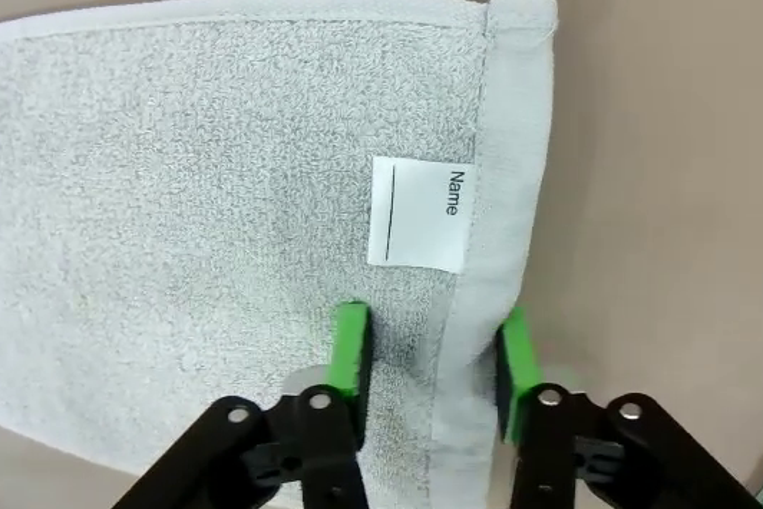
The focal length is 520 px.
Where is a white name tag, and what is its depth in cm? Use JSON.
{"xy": [420, 212], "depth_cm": 14.3}
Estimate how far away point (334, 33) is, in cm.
12.9
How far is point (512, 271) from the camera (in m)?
0.14
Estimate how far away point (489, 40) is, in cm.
12.7
